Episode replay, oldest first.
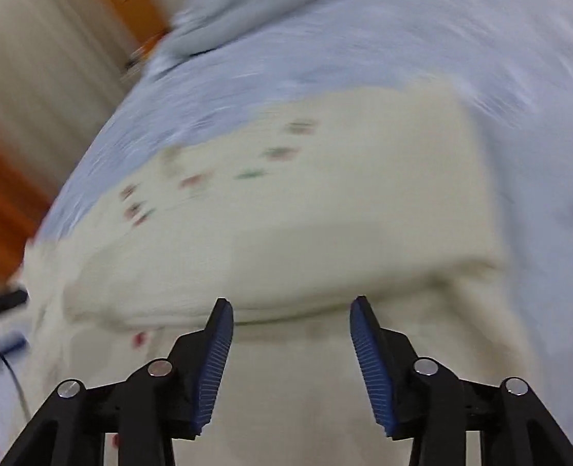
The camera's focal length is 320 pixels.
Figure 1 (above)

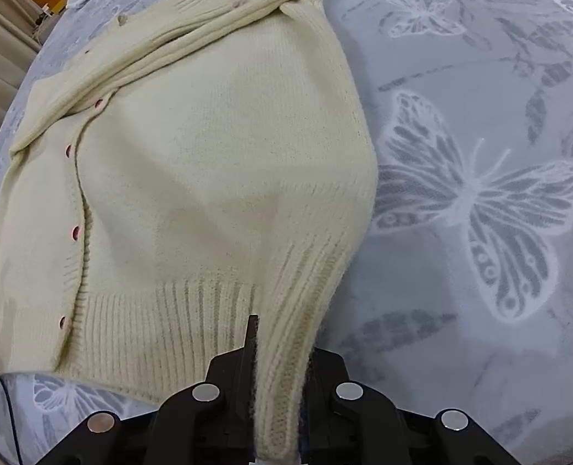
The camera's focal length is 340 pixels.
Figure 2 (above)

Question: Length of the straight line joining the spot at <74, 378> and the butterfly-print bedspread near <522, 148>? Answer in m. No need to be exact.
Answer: 0.33

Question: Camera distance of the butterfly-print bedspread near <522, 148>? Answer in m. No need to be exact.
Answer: 0.14

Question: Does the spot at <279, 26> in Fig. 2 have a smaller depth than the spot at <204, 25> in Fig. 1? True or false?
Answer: true

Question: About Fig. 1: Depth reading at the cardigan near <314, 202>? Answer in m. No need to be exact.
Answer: 0.23

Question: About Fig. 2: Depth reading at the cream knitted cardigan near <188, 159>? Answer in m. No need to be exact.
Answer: 0.22

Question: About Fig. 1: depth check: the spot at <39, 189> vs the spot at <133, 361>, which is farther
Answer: spot at <39, 189>

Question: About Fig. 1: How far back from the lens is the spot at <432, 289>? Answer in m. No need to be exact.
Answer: 0.15

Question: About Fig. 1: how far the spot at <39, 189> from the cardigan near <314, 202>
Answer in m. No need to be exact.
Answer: 1.37

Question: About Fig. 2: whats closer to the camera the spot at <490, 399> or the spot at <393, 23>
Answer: spot at <490, 399>

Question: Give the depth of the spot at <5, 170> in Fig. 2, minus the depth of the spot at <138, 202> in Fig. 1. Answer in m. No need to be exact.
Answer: 0.09

